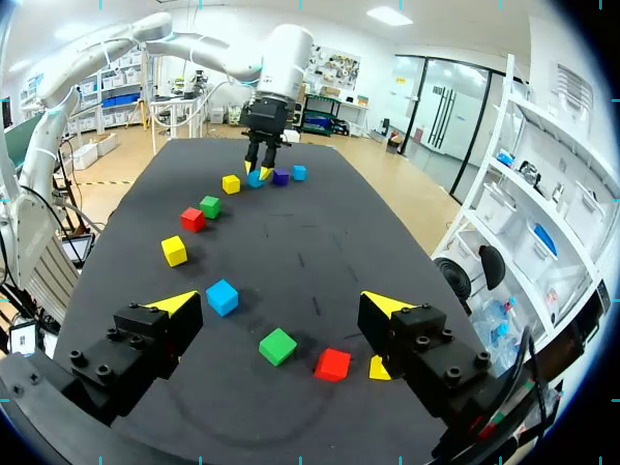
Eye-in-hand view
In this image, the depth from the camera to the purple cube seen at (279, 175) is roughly 0.52 m.
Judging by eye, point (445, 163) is 3.15 m from the camera.
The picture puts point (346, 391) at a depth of 0.21 m.
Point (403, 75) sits 3.58 m from the camera.
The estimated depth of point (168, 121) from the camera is 2.77 m.
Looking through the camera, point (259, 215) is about 0.43 m away.
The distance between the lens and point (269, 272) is 0.33 m.
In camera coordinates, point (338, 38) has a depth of 3.12 m.
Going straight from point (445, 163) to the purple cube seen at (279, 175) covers 3.75 m.
